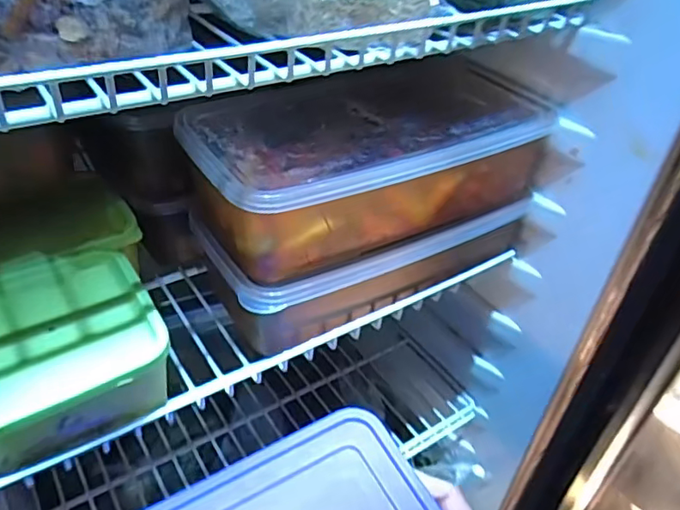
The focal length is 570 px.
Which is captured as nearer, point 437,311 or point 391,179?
point 391,179

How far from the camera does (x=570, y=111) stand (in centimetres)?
42.6

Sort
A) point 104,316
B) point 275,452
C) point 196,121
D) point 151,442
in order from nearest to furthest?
point 104,316 < point 196,121 < point 275,452 < point 151,442

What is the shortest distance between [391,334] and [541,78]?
0.387 meters

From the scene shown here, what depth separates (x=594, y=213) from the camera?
0.438 metres

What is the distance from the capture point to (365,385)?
0.652 meters

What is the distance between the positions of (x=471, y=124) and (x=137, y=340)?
25.9 cm

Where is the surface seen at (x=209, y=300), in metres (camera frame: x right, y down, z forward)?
(-0.102, 0.035, 0.443)

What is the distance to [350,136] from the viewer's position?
36.6 cm

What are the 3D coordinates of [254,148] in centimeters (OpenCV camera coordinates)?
(-5.2, -6.6, 34.7)

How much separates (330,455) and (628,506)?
161.4 centimetres

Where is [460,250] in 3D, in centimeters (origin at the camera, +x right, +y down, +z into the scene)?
(10.1, -0.4, 47.4)

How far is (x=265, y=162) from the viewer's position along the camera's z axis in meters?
0.332

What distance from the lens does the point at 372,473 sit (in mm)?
390

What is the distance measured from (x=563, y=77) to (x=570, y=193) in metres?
0.089

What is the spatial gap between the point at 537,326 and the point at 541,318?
0.011 metres

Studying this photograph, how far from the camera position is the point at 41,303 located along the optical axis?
33.3cm

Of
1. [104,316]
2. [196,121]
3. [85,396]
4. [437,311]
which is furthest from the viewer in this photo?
[437,311]

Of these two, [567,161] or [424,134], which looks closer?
[424,134]

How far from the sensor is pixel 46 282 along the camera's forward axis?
13.54 inches

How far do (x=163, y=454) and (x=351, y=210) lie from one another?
356mm

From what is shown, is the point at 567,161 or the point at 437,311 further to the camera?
the point at 437,311

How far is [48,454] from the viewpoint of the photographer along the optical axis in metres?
0.304
